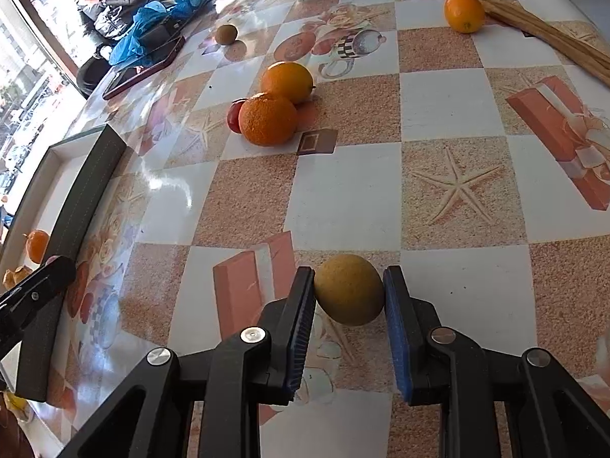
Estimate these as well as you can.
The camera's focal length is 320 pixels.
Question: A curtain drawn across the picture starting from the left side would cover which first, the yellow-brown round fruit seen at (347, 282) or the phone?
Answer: The phone.

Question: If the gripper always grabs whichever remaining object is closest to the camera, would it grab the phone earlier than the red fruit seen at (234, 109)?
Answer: No.

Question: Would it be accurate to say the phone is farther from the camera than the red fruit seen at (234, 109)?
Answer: Yes.

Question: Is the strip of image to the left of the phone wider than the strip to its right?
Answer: No.

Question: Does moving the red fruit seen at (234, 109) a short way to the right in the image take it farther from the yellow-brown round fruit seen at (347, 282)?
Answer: No.

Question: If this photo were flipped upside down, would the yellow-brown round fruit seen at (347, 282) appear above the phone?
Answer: Yes.

